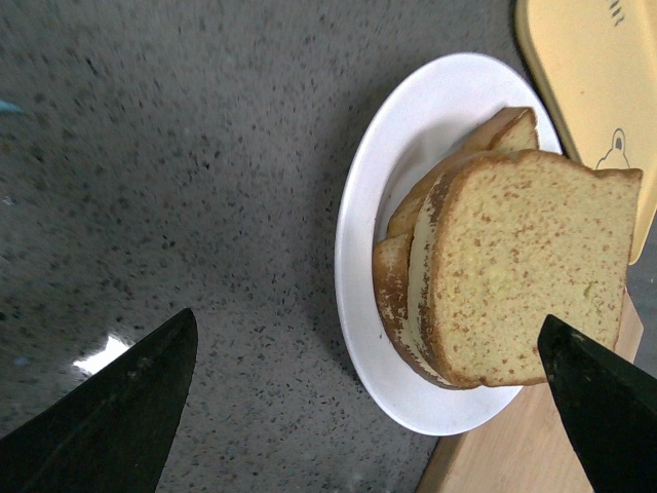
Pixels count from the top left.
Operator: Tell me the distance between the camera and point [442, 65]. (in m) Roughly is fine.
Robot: 0.19
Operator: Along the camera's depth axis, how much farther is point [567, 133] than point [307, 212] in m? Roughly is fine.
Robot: 0.13
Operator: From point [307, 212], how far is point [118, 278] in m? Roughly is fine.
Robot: 0.08
